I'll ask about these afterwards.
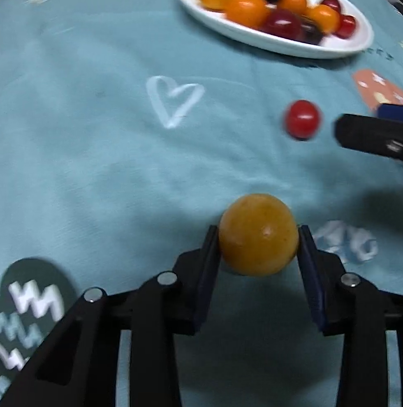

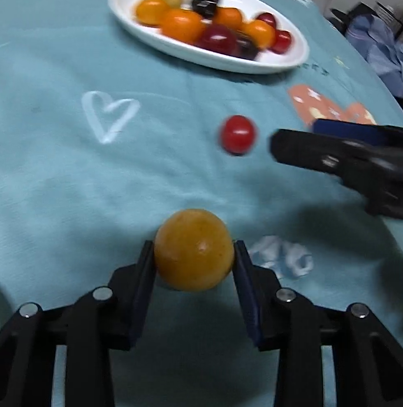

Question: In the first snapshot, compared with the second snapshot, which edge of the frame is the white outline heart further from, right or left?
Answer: Left

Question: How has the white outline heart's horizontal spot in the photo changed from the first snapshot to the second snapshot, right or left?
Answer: Left

